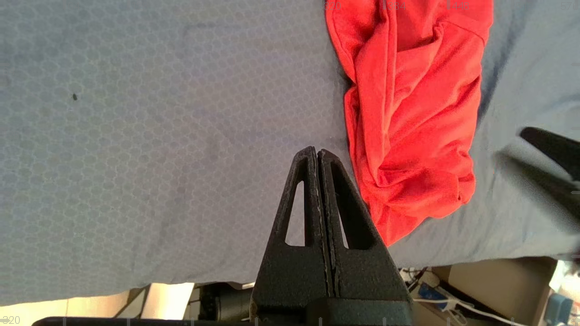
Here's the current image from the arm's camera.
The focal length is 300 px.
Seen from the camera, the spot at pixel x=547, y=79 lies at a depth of 21.2 in.
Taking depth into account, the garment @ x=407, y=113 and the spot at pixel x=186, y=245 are 9.9 in apart.
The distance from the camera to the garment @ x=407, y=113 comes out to 12.0 in.
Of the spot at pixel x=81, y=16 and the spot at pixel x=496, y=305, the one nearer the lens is the spot at pixel x=81, y=16.
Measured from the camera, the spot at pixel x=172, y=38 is 8.3 in away.
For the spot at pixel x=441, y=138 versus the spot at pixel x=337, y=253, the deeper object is the spot at pixel x=441, y=138.
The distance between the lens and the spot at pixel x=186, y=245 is 10.3 in.
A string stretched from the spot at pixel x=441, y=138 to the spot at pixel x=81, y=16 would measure 13.6 in.
